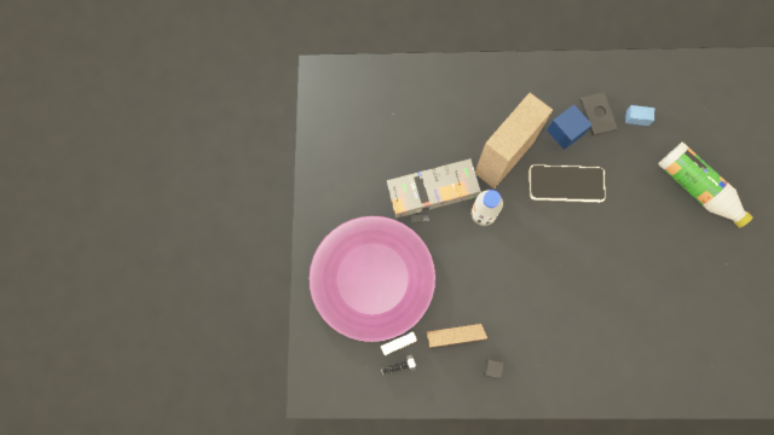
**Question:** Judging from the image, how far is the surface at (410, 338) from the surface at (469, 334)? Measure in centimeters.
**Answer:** 10.9 centimeters

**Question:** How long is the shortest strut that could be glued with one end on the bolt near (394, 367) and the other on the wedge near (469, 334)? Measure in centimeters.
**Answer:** 3.5 centimeters

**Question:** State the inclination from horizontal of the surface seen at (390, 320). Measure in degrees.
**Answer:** 20 degrees

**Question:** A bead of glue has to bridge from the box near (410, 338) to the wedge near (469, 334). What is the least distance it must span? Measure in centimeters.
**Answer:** 2.2 centimeters

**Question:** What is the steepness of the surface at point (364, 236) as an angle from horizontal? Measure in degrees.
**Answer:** 19 degrees

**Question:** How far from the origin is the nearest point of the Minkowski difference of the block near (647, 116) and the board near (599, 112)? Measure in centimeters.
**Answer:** 2.4 centimeters

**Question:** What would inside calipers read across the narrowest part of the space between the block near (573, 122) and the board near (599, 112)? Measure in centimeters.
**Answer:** 1.4 centimeters

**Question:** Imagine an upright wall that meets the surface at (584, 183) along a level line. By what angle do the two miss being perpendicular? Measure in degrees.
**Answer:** 0 degrees

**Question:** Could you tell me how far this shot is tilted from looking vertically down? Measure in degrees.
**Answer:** 13 degrees

